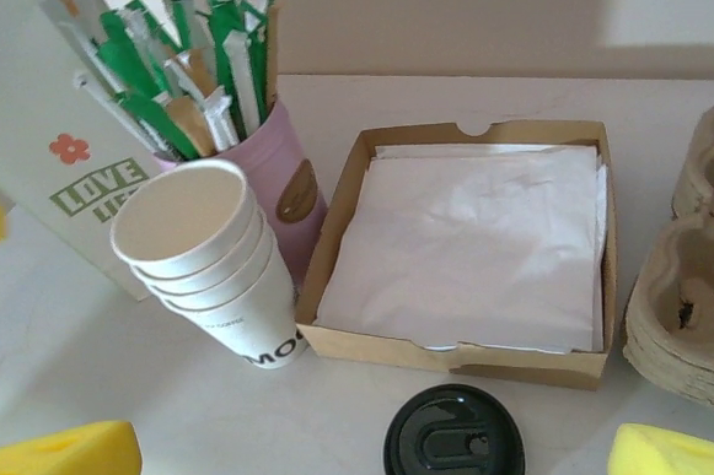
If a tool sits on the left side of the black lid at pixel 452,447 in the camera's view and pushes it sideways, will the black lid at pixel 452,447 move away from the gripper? yes
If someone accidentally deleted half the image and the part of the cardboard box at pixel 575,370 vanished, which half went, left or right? right
